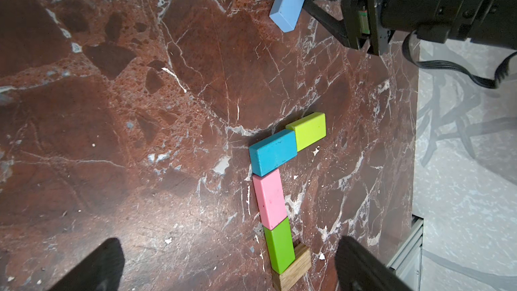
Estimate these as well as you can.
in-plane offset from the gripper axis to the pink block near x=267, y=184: 0.04 m right, 0.08 m down
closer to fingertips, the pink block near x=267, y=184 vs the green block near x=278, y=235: the pink block
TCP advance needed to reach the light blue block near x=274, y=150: 0.14 m
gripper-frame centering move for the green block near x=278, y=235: 0.06 m right, 0.14 m down
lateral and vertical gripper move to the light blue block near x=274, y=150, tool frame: 0.05 m right, 0.05 m down
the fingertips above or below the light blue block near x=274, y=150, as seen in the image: below
